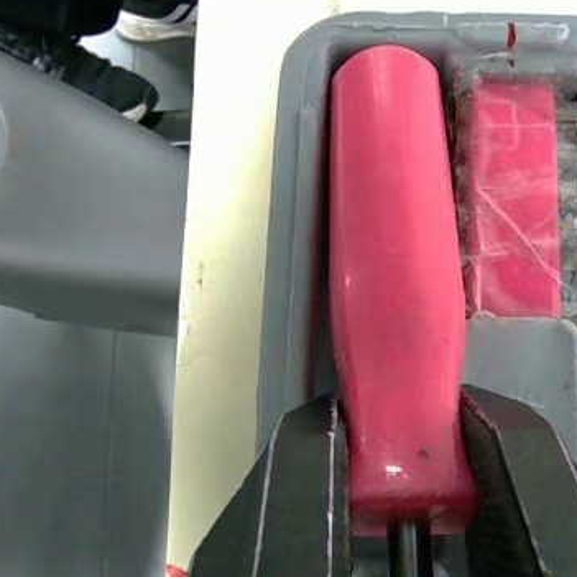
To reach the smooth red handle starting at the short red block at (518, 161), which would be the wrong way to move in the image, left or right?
Right.
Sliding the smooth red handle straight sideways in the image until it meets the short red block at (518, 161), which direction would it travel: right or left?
Right.
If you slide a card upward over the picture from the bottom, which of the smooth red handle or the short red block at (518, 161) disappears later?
The short red block.
